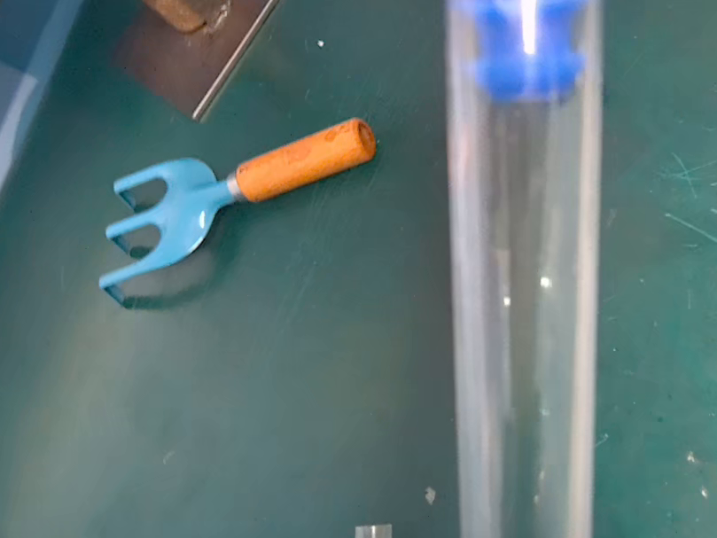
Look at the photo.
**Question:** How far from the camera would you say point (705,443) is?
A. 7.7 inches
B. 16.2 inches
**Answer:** A. 7.7 inches

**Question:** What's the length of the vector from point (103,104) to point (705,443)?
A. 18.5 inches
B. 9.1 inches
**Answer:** A. 18.5 inches

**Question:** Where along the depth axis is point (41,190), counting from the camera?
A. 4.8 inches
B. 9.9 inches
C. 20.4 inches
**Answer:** C. 20.4 inches

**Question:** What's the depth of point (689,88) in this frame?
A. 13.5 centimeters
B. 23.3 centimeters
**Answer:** B. 23.3 centimeters

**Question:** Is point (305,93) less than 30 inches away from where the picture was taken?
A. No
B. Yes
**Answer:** B. Yes

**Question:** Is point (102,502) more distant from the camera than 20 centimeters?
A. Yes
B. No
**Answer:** A. Yes

